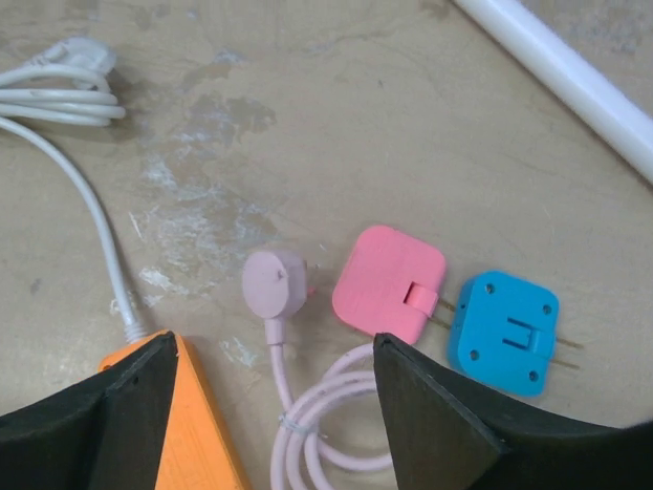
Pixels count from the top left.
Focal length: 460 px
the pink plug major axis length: 5.2 cm
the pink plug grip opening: 3.6 cm
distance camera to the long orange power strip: 22.9 cm
